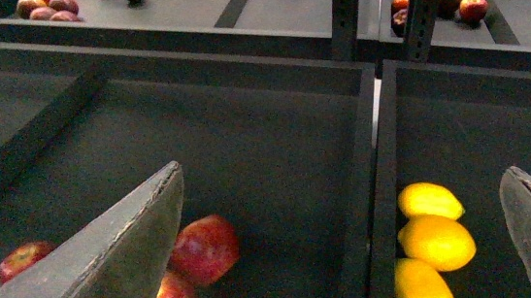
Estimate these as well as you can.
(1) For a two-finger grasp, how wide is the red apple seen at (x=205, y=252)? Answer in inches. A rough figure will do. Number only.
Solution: 3
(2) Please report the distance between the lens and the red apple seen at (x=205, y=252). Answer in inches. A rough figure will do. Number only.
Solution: 18
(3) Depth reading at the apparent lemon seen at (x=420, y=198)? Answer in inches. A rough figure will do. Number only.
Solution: 22
